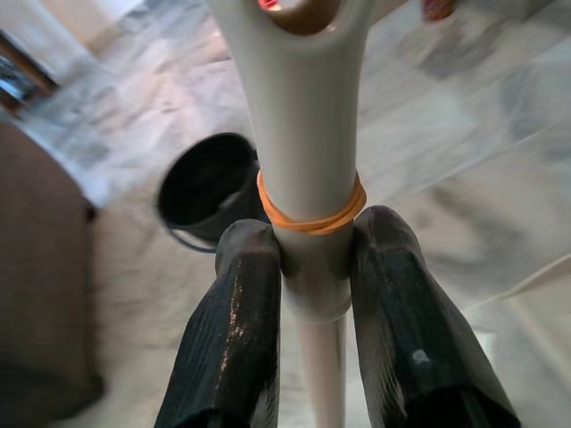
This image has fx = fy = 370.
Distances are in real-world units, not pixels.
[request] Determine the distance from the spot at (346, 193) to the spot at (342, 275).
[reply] 1 inch.
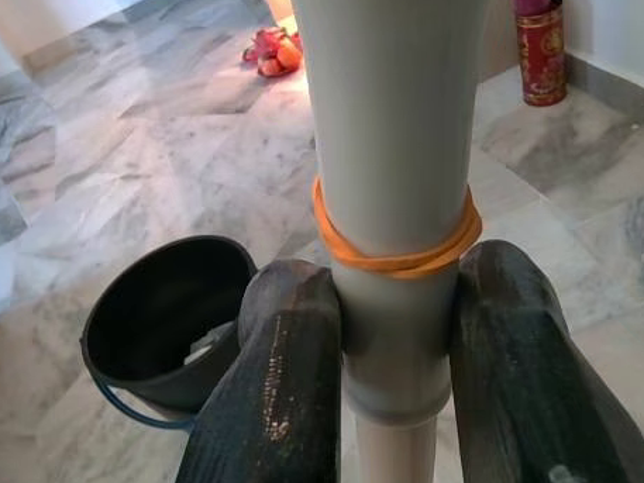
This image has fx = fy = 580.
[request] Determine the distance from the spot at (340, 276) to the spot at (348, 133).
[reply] 1 inch.
